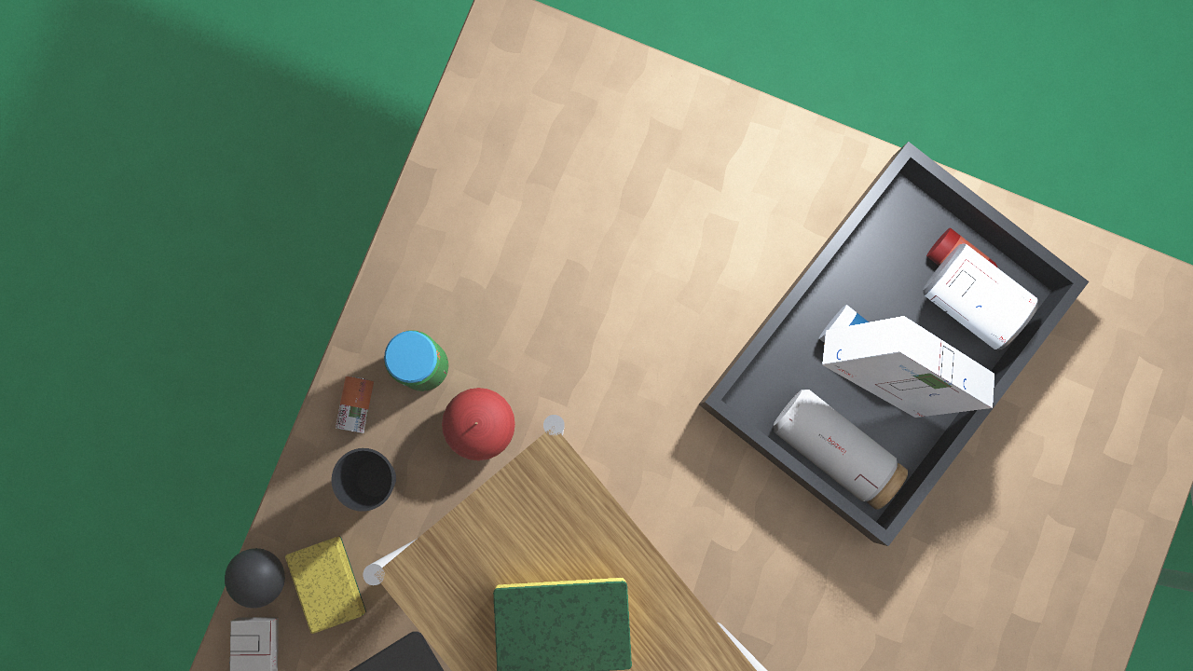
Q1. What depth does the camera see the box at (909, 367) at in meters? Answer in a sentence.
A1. Seen from the camera, the box at (909, 367) lies at a depth of 1.48 m.

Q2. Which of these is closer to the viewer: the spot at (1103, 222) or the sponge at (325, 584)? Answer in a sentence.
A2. Between the spot at (1103, 222) and the sponge at (325, 584), the one more in the foreground is the sponge at (325, 584).

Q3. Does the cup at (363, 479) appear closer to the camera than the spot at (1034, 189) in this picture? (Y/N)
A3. Y

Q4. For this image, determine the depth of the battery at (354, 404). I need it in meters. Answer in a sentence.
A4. The camera's distance to the battery at (354, 404) comes out to 1.63 m.

